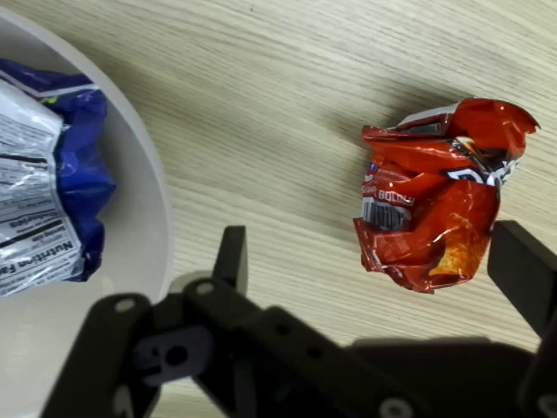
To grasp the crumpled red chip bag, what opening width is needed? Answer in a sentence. A grasp on the crumpled red chip bag requires a jaw opening of about 3.0 in.
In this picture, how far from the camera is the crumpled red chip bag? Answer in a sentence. The crumpled red chip bag sits 10.0 in from the camera.
